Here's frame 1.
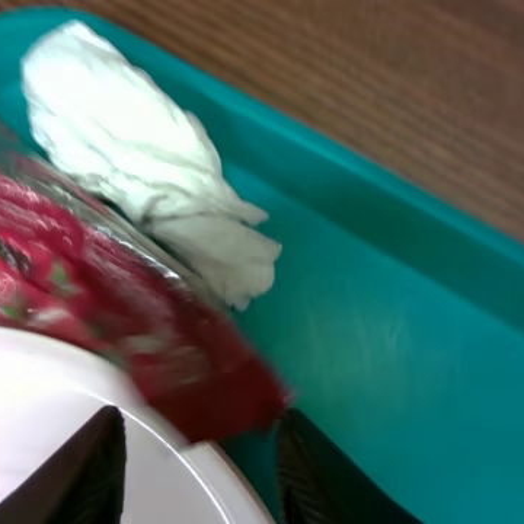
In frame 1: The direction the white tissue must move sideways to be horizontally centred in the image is right.
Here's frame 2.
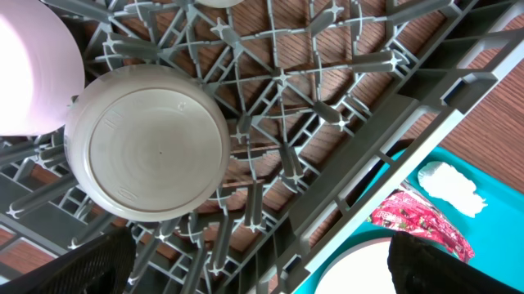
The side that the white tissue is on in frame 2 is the right.
